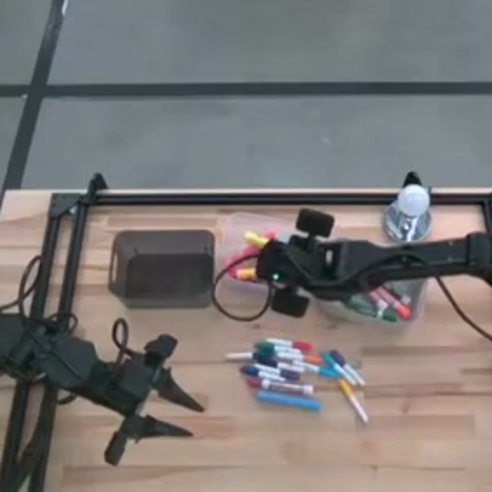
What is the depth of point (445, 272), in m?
0.731
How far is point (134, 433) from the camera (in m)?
0.728
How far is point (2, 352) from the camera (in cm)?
72.2
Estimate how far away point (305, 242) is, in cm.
96.4
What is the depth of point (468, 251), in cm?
70.8
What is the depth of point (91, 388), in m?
0.739
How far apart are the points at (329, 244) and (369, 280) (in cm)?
9.3
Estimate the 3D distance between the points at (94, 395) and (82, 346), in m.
0.095
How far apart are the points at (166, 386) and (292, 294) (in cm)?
29.8
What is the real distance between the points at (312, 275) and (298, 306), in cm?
16.3
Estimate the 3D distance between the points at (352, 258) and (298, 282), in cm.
9.4
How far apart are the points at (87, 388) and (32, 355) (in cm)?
8.5
